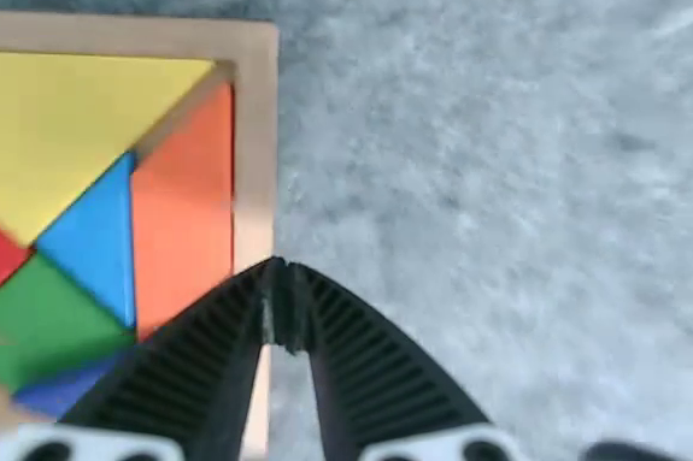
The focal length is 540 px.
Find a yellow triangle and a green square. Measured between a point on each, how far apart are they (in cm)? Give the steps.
Yellow triangle: at (22, 129), depth ≈ 13.6 cm
Green square: at (40, 327), depth ≈ 14.7 cm
Offset across the image ≈ 5.3 cm
Depth offset = 14.7 − 13.6 = 1.1 cm
Straight-line distance = √(offset across the image² + depth offset²) = √(5.3² + 1.1²) = 5.4 cm
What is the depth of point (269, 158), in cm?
14.2
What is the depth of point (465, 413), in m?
0.08
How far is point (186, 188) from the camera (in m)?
0.14
